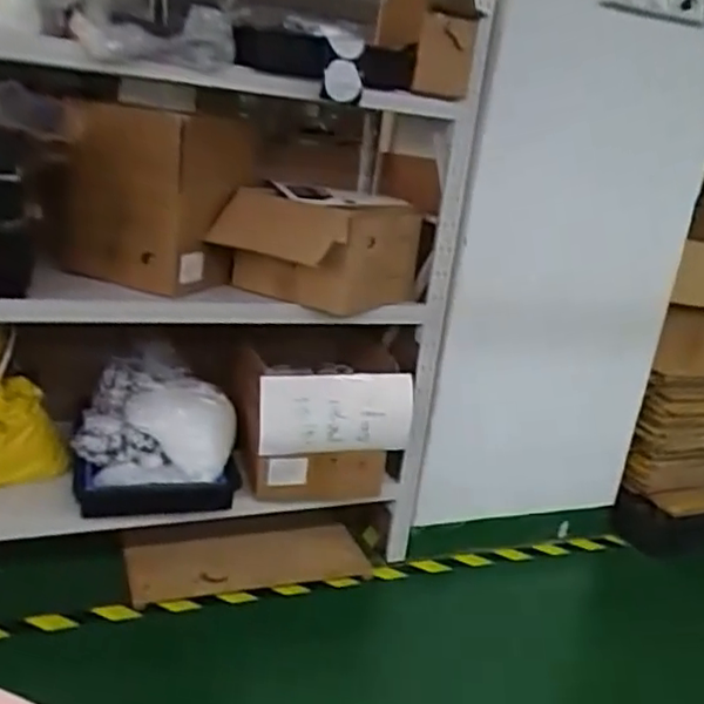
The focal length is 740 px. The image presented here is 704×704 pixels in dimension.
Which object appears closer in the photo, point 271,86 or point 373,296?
point 271,86

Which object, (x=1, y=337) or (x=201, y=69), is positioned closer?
(x=201, y=69)

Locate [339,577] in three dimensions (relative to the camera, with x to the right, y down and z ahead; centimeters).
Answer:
(-3.1, 56.9, 187.6)

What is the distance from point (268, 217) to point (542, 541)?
4.060 feet

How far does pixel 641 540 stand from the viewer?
2.176 metres

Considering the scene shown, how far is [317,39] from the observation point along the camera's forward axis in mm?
1272

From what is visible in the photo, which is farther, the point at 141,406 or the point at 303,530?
the point at 303,530

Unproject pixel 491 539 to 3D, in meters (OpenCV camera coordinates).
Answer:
(0.391, 0.527, 2.096)

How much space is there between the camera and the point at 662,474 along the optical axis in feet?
7.342

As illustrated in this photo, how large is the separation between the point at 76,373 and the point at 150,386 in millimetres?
446

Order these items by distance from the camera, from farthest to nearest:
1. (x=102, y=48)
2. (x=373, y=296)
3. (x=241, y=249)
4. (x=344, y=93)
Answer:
(x=373, y=296), (x=241, y=249), (x=344, y=93), (x=102, y=48)

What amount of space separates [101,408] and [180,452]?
223mm

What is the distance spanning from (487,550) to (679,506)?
25.38 inches

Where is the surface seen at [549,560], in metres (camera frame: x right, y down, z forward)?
(0.549, 0.578, 2.065)

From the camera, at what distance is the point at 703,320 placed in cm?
235.6

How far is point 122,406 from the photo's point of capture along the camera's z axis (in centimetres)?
166.6

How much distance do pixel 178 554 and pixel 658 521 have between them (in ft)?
4.487

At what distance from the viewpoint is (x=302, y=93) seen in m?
1.383

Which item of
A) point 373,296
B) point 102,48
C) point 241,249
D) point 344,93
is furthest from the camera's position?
point 373,296

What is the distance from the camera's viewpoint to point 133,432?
5.350 ft

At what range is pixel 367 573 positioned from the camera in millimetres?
1919

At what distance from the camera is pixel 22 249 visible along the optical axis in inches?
55.25

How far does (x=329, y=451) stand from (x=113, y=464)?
478mm
